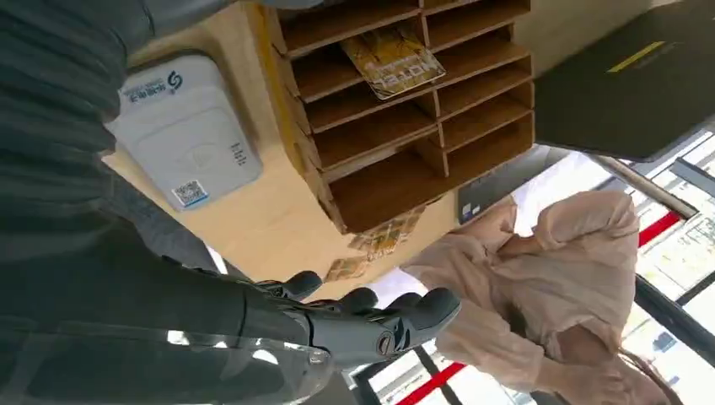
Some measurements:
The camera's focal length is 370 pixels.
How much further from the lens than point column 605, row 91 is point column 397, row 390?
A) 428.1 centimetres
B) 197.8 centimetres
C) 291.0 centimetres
C
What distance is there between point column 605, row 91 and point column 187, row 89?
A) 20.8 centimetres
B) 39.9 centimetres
B
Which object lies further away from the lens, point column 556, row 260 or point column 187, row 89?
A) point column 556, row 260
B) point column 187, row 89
A
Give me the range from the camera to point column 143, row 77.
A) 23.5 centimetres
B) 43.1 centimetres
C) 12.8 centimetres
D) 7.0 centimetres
A
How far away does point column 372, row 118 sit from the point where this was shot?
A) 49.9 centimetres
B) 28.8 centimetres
B
